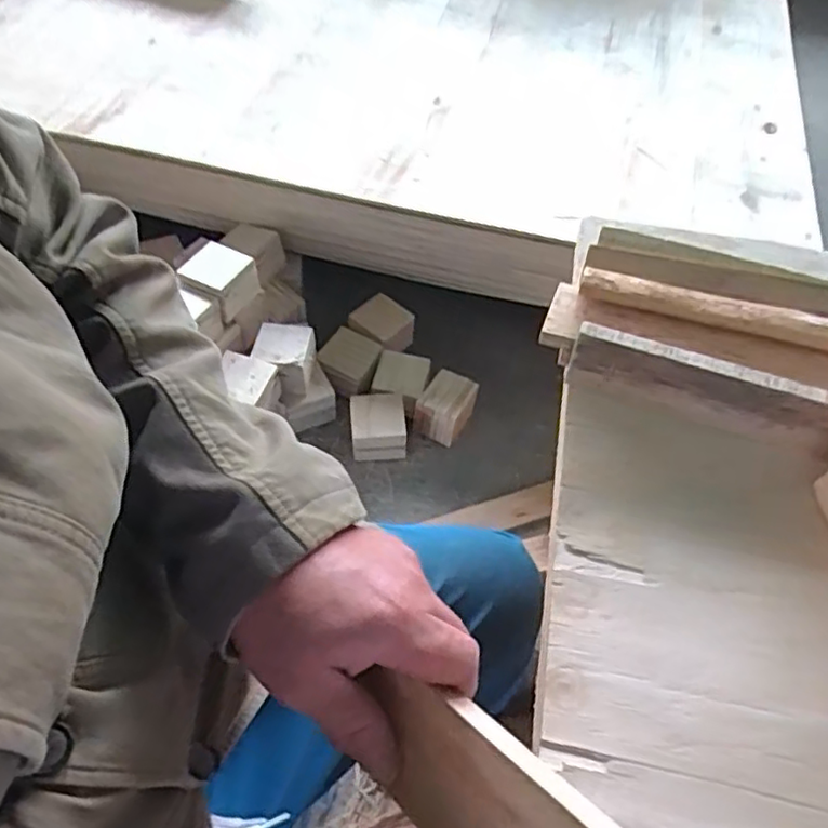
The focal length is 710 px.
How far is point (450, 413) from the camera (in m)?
1.283
